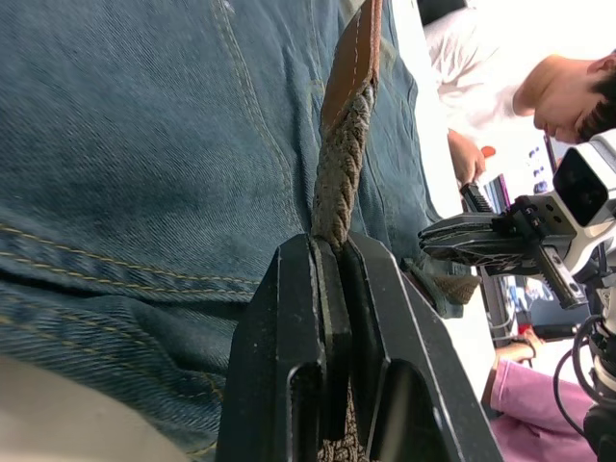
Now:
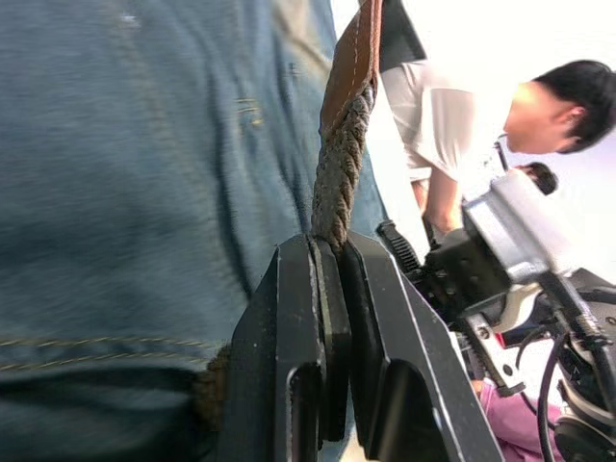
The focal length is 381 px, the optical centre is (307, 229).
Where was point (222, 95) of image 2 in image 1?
[298, 76]
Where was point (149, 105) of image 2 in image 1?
[243, 83]
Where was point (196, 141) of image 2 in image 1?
[278, 117]
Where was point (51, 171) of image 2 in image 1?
[180, 138]
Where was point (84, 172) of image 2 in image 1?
[201, 140]
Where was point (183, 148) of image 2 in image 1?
[268, 123]
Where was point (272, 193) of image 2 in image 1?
hidden
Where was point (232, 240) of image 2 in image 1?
[306, 208]
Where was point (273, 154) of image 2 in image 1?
hidden
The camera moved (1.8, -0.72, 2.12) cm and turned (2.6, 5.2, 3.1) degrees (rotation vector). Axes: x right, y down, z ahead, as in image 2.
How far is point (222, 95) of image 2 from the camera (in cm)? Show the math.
In image 1: (298, 76)
Lens distortion: small
With the camera's turn undone = (298, 76) rotated by (-2.6, -5.2, -3.1) degrees = (256, 96)
Shift in x = 256 − 222 = 34 px
Pixels from centre = 256 − 307 = -51 px
Depth = (focal length × move right − pixels from centre × move ahead) / shift = (381 × 1.8 − (-51) × 2.12) / 34 = (685.8 − (-108.12)) / 34 = 793.92 / 34 = 23.4 cm
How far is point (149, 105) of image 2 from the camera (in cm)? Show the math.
In image 1: (243, 83)
Lens distortion: small
With the camera's turn undone = (243, 83) rotated by (-2.6, -5.2, -3.1) degrees = (201, 104)
Shift in x = 201 − 149 = 52 px
Pixels from centre = 201 − 307 = -106 px
Depth = (focal length × move right − pixels from centre × move ahead) / shift = (381 × 1.8 − (-106) × 2.12) / 52 = (685.8 − (-224.72)) / 52 = 910.52 / 52 = 17.5 cm
